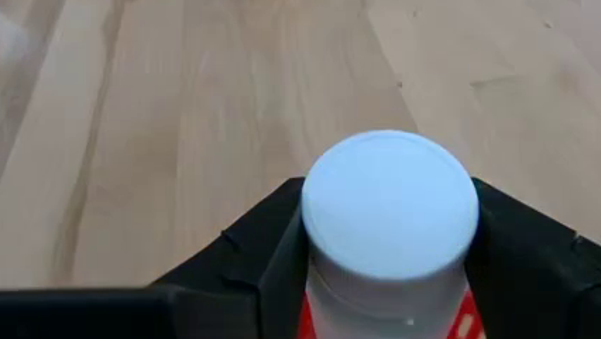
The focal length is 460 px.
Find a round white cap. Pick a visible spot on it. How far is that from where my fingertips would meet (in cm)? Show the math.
Where the fingertips would meet: pixel (381, 197), depth ~ 10.9 cm
Round white cap: pixel (388, 191), depth ~ 9.2 cm
Ahead = object depth - fingertip depth = 9.2 - 10.9 = -1.7 cm
Right of the fingertips ~ 0.0 cm
Down from the fingertips ~ -0.4 cm
Distance = sqrt(ahead**2 + right**2 + down**2) = sqrt((-1.7)**2 + 0.0**2 + (-0.4)**2) = 1.7 cm
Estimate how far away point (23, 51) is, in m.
0.327
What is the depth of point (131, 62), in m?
0.318
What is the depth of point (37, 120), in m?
0.279
